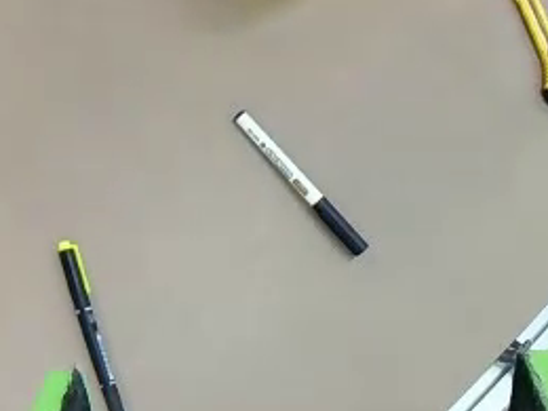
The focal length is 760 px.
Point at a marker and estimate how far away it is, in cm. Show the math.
Location: (306, 188)
Endpoints: (239, 114), (363, 252)
Size in the image = sqrt((363 - 239)**2 + (252 - 114)**2) = 186 px
Real size ~ 13.6 cm
Depth = focal length * real size / size in the image = 760 * 13.6 / 186 = 55.6 cm
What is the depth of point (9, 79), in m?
0.53
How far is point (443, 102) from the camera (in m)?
0.63
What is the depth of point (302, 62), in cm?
59.9
